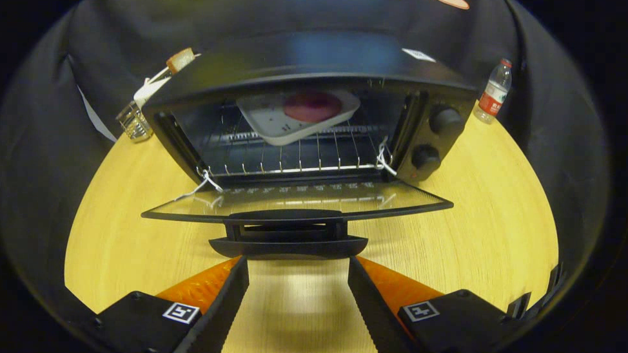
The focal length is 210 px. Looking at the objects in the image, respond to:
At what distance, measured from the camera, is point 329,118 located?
0.952 feet

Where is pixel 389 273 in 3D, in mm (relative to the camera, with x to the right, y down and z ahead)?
(49, 71, 113)

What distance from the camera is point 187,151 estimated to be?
19.9 centimetres

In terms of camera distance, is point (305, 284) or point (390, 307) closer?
point (390, 307)

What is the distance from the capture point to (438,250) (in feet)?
0.670

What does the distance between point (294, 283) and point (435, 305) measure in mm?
157

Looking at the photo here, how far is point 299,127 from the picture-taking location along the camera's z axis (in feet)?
0.925

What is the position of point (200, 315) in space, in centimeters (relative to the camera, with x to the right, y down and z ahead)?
(-4.9, 7.2, 6.0)

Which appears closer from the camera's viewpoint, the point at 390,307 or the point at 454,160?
the point at 390,307

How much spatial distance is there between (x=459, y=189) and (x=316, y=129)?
0.816ft

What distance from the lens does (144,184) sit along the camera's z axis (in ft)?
0.906

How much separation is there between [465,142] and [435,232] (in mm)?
266

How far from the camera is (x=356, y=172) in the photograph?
10.56 inches

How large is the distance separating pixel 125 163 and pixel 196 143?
29.8cm

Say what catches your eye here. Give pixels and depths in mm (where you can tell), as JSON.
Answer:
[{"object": "glass rack", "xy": [134, 122]}, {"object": "worktop", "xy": [128, 223], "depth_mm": 220}, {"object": "white plate", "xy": [296, 116], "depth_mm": 296}, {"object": "water bottle", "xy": [494, 92]}, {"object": "toaster oven door", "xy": [296, 200], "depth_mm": 257}]

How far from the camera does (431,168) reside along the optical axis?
0.718ft

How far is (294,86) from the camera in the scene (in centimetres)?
13.6
